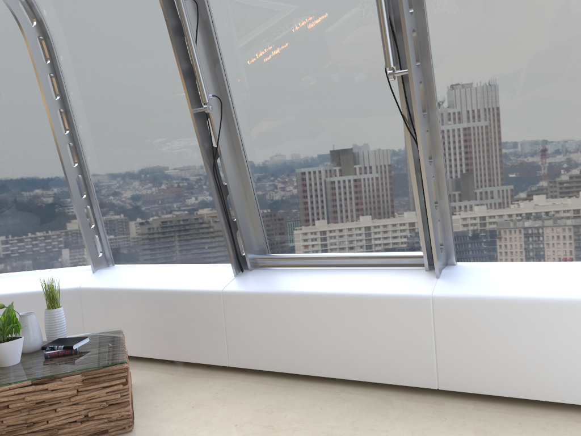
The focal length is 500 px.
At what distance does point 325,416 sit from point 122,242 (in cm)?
276

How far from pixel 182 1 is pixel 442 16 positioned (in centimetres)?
164

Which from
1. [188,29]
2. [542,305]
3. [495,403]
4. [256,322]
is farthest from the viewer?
[256,322]

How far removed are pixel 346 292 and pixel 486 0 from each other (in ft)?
6.27

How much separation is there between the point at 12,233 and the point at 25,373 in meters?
2.38

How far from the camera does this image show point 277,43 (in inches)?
135

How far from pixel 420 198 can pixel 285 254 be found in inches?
46.1

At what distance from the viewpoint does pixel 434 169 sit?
126 inches

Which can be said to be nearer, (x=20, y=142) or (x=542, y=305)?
(x=542, y=305)

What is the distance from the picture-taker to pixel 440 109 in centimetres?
313

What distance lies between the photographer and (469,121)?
3.08 metres

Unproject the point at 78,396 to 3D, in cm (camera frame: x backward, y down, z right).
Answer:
(-282, 100, -119)

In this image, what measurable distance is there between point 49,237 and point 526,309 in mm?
4184

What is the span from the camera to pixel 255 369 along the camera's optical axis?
3.81m

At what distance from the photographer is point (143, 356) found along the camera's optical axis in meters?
4.17

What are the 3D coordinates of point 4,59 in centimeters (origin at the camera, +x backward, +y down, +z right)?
(-428, -135, -244)

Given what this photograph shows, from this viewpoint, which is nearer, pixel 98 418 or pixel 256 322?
pixel 98 418

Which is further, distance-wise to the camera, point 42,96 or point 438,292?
point 42,96

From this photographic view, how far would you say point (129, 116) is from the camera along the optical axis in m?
4.20

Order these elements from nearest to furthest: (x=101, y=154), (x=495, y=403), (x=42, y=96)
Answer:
(x=495, y=403)
(x=42, y=96)
(x=101, y=154)

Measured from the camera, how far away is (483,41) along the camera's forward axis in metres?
2.89

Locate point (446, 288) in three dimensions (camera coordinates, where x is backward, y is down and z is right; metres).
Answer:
(-3.06, 0.43, 0.95)

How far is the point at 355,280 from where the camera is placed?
3.42 m
